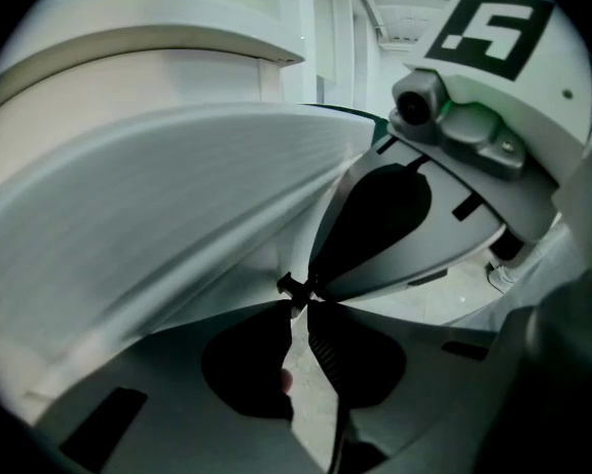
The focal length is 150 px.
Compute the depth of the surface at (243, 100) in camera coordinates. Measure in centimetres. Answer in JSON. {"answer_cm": 16.0}
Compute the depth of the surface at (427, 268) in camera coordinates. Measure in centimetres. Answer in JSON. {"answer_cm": 5.8}
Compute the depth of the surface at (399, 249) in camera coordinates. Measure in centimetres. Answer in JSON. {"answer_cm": 7.2}
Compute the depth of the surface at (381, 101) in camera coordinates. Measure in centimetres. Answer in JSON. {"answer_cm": 161.4}
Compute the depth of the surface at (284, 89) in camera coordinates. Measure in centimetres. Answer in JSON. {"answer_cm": 85.2}
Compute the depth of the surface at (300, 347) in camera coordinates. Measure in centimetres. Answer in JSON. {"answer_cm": 48.8}
